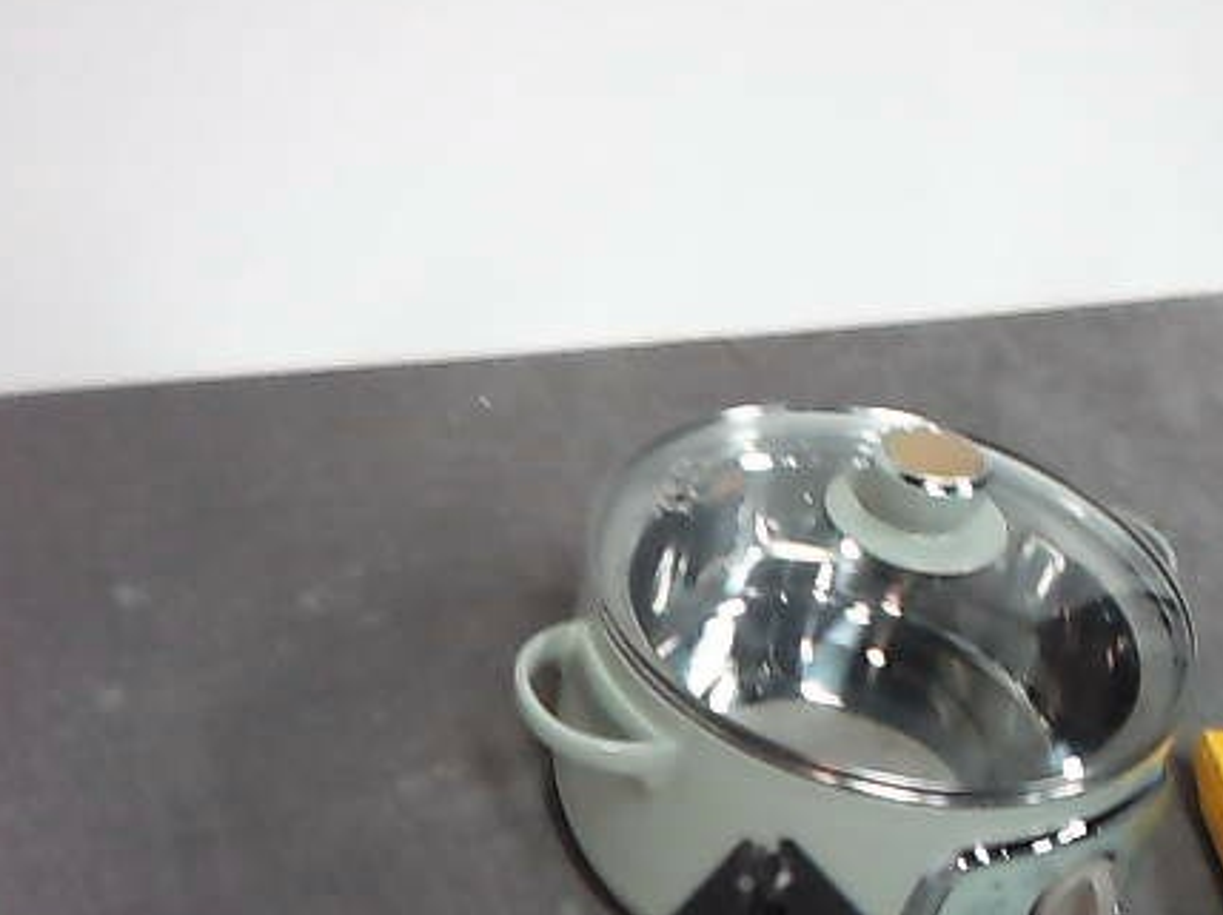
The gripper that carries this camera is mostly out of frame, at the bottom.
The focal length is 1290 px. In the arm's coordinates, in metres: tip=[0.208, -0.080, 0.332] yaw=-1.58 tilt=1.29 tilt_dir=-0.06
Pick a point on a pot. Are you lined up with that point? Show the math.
Pot: at (691, 808)
Spot straight below the gripper: below the image
Gap right in the image ≈ 0.008 m
Gap up in the image ≈ 0.224 m
Image right, in the arm's axes = (cos(yaw), sin(yaw)) = (cos(-1.58), sin(-1.58)) = (-0.009, -1.000)
Image up, in the arm's axes = (-sin(yaw), cos(yaw)) = (1.000, -0.009)
Move = gap right × image right + gap up × image up = 0.008 × (-0.009, -1.000) + 0.224 × (1.000, -0.009) = (0.224, -0.010) m
Goal = tip + move = (0.208, -0.080) + (0.224, -0.010) = (0.432, -0.090) m
Length of the move = √(0.224² + (-0.010)²) = 0.224 m
Lined up (within 0.02 m)? 0.224 ≥ 0.02, so no
